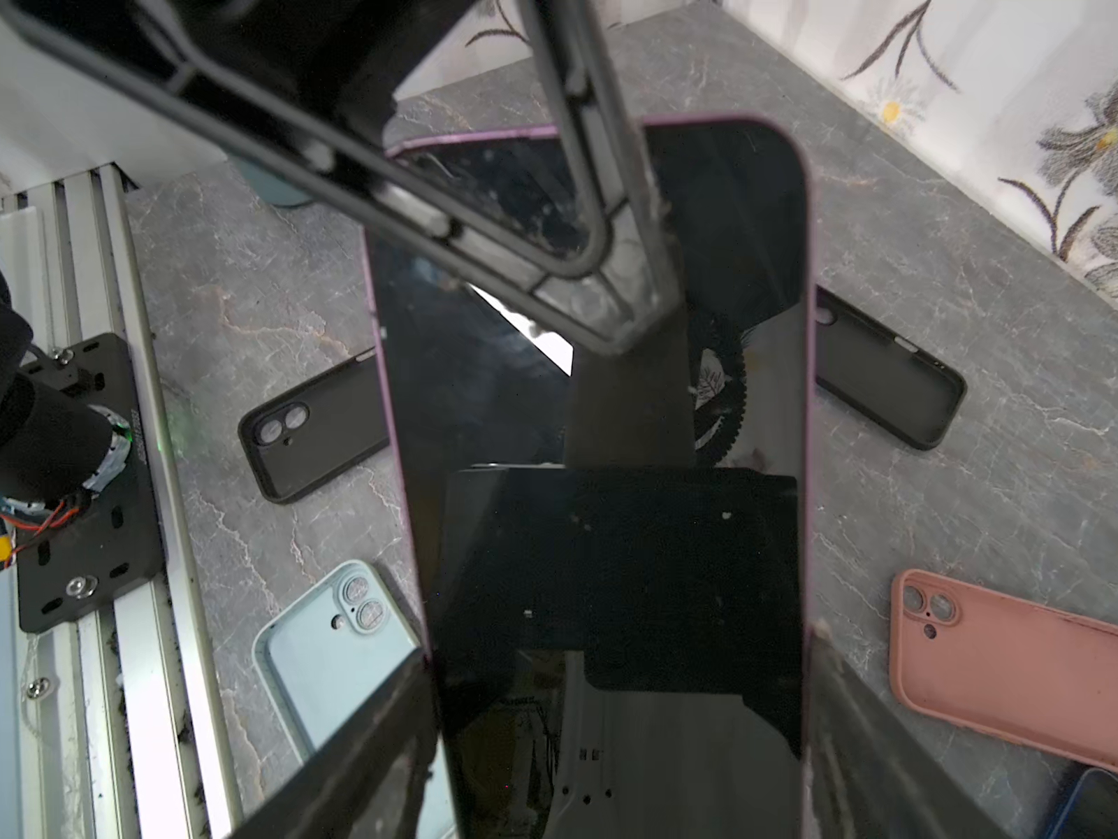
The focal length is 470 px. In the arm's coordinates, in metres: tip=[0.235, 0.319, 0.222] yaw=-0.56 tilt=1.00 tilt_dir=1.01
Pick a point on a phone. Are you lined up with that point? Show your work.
Phone: at (618, 543)
Going straight down, the gripper lands at: (611, 673)
Error right in the image ≈ 0.001 m
Error up in the image ≈ 0.019 m
Image right, in the arm's axes = (cos(yaw), sin(yaw)) = (cos(-0.56), sin(-0.56)) = (0.847, -0.531)
Image up, in the arm's axes = (-sin(yaw), cos(yaw)) = (0.531, 0.847)
Move = error right · image right + error up · image up = 0.001 · (0.847, -0.531) + 0.019 · (0.531, 0.847) = (0.011, 0.016) m
Target = tip + move = (0.235, 0.319) + (0.011, 0.016) = (0.246, 0.335) m
Distance to move = √(0.011² + 0.016²) = 0.019 m
Lined up (within 0.02 m)? 0.019 < 0.02, so yes
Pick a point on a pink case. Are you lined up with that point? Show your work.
Pink case: at (1030, 676)
Going straight down, the gripper lands at: (611, 673)
Error right in the image ≈ 0.247 m
Error up in the image ≈ 0.007 m
Image right, in the arm's axes = (cos(yaw), sin(yaw)) = (cos(-0.56), sin(-0.56)) = (0.847, -0.531)
Image up, in the arm's axes = (-sin(yaw), cos(yaw)) = (0.531, 0.847)
Move = error right · image right + error up · image up = 0.247 · (0.847, -0.531) + 0.007 · (0.531, 0.847) = (0.213, -0.125) m
Target = tip + move = (0.235, 0.319) + (0.213, -0.125) = (0.448, 0.194) m
Distance to move = √(0.213² + (-0.125)²) = 0.247 m
Lined up (within 0.02 m)? 0.247 ≥ 0.02, so no
